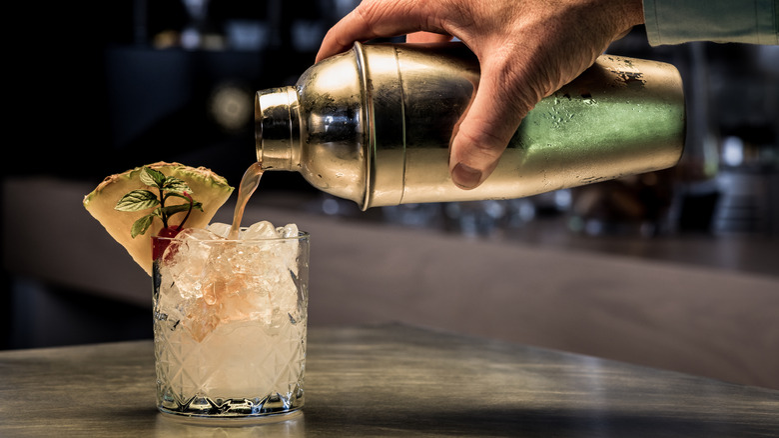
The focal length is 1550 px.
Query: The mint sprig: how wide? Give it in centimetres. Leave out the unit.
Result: 4.1
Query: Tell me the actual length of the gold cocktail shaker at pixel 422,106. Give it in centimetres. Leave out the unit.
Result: 22.1
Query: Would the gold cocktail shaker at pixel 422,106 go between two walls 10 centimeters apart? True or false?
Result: true
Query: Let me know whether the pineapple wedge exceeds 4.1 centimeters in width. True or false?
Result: true
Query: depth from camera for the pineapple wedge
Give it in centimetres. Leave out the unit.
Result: 83.1
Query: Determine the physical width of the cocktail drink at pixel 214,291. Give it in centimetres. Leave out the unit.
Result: 8.7
